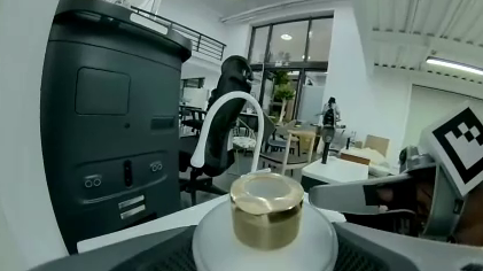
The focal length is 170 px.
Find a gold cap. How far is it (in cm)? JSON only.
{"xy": [265, 201], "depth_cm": 5.9}
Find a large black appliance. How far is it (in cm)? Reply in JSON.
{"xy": [110, 85], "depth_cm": 37.1}
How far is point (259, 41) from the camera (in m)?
5.91
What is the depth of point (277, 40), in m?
5.63
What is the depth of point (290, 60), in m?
5.53
